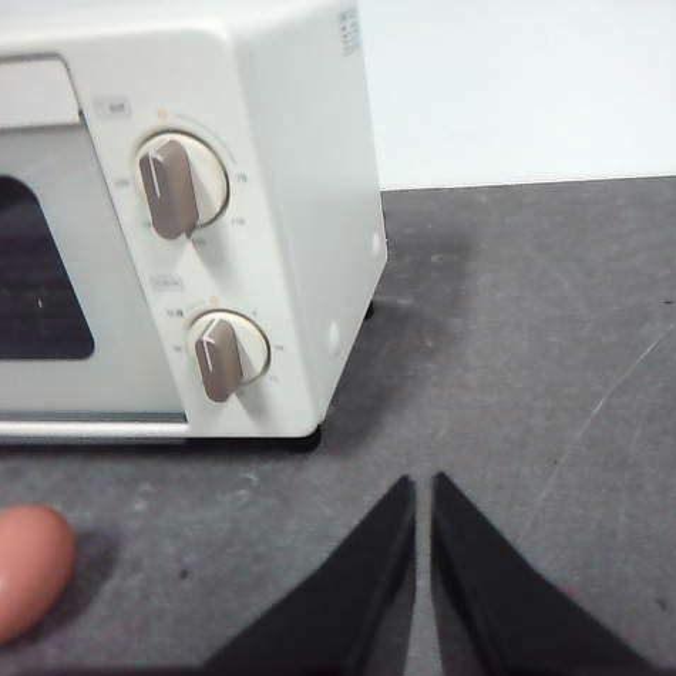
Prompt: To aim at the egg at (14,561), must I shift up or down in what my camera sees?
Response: down

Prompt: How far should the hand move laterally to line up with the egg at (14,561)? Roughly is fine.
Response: left 6 in

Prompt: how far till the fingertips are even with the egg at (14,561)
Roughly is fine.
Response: 4 in

